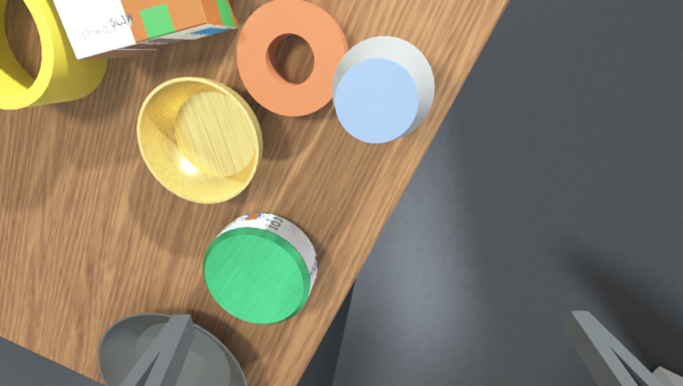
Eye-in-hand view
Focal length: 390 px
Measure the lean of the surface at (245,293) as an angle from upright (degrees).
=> 90 degrees
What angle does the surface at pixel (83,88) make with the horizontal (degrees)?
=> 90 degrees
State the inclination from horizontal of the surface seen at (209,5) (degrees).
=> 90 degrees
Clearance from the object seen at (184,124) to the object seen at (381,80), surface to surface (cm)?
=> 7 cm
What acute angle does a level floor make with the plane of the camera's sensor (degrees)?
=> 22 degrees
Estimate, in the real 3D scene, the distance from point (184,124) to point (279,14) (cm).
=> 11 cm
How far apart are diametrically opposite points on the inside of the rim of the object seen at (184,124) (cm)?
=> 8 cm
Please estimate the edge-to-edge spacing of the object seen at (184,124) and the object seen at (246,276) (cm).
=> 2 cm
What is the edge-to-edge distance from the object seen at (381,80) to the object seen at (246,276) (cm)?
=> 11 cm
